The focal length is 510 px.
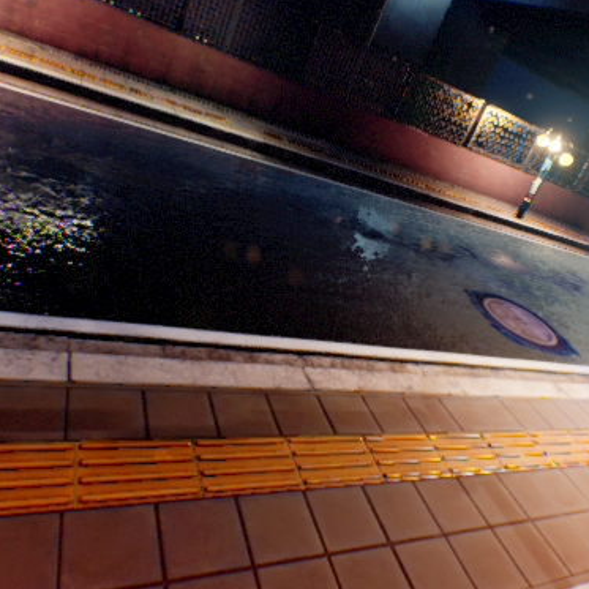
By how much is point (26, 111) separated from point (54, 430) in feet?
17.7

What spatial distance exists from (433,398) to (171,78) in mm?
8508

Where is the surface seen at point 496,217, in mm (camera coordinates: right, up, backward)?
(4963, 1904, -11755)

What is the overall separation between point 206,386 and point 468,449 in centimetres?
174

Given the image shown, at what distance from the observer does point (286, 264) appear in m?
5.31

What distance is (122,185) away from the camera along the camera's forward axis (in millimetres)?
5525

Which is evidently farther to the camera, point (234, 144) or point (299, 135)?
point (299, 135)

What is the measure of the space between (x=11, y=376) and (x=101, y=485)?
74 cm

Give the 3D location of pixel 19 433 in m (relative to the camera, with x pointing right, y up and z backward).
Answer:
(-1.13, -0.57, -2.33)

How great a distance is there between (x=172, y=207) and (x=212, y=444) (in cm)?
345

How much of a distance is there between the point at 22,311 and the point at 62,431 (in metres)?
1.21

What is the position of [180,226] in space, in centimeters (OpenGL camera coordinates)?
(-111, 70, -517)

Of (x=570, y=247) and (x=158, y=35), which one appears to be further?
(x=570, y=247)

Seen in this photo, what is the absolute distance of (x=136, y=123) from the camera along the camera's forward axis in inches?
304

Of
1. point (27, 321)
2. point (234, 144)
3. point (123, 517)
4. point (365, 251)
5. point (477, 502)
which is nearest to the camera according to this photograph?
point (123, 517)

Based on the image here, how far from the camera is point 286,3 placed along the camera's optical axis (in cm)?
1102

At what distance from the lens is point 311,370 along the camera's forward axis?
3.46 meters

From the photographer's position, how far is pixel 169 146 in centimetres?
739

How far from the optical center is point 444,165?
12.8 m

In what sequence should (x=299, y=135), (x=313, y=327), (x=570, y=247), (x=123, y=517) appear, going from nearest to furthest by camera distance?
1. (x=123, y=517)
2. (x=313, y=327)
3. (x=299, y=135)
4. (x=570, y=247)

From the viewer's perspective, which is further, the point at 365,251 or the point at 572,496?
the point at 365,251

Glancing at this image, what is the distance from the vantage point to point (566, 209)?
1521 cm

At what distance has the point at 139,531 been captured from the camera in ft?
7.01
